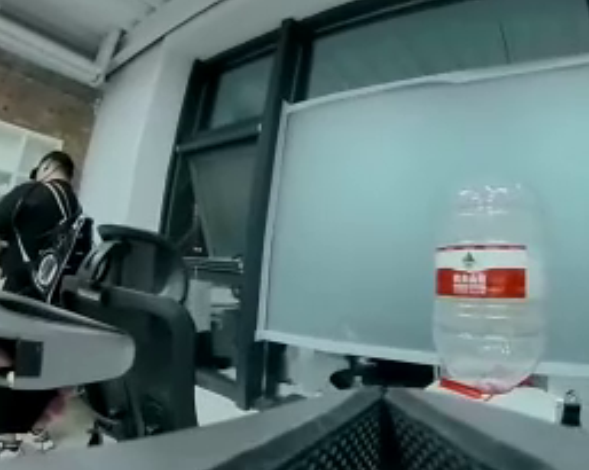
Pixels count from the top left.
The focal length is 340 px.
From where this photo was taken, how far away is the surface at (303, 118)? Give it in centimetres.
174.8

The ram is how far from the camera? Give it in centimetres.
not visible

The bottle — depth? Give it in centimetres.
54.5

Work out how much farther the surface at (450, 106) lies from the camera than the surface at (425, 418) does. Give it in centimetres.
117.0

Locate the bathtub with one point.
no bathtub visible

